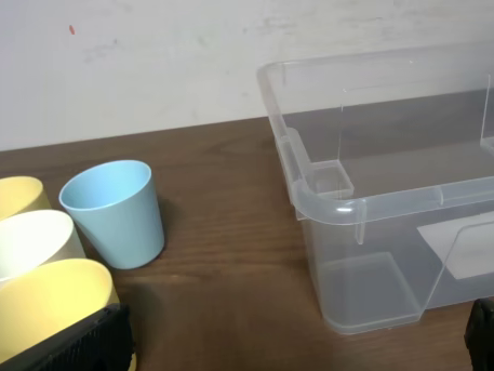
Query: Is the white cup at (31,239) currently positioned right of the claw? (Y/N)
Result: N
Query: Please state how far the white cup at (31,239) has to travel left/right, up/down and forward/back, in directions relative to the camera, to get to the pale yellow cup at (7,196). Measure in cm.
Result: left 5.1 cm, up 3.5 cm, forward 3.8 cm
